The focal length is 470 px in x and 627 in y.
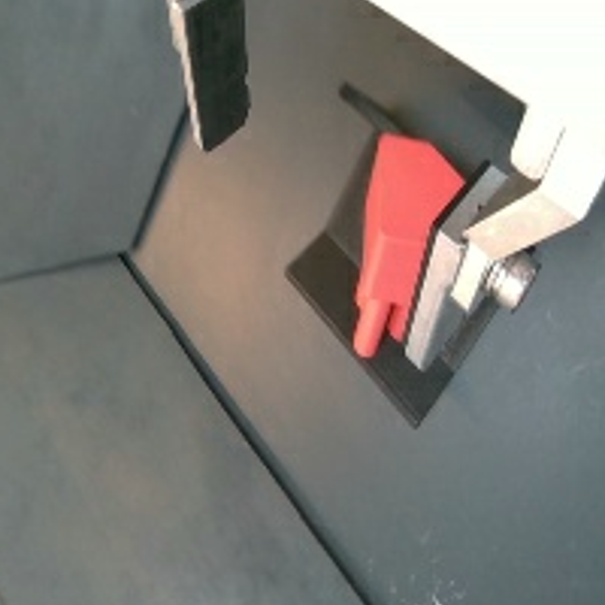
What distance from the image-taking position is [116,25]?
0.372m

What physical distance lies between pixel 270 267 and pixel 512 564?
23.5 cm

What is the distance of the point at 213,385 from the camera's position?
425 millimetres

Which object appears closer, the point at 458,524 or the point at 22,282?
the point at 458,524

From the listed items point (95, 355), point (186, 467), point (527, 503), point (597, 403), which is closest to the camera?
point (597, 403)

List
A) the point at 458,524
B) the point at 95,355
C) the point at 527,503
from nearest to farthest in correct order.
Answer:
the point at 527,503, the point at 458,524, the point at 95,355

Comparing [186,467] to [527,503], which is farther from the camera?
[186,467]

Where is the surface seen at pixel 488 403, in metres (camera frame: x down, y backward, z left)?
(0.050, -0.311, -0.122)

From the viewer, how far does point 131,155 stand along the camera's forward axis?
1.364 ft

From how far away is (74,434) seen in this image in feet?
1.293

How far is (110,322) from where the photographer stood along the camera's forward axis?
43.3cm

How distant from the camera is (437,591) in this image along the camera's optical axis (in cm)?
33.8

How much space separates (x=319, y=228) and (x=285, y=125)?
0.066 metres

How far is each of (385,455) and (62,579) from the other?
0.257 m

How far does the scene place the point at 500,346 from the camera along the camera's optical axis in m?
0.305

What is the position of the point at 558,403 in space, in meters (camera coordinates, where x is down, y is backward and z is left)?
(0.047, -0.292, -0.157)

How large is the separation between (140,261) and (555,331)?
1.164 ft

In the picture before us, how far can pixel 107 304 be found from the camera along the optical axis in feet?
1.445

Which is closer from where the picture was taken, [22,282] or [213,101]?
[213,101]

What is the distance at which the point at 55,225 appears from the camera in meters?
0.433

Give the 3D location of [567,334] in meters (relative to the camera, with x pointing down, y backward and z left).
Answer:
(0.014, -0.287, -0.160)

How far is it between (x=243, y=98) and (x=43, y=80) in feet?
1.010
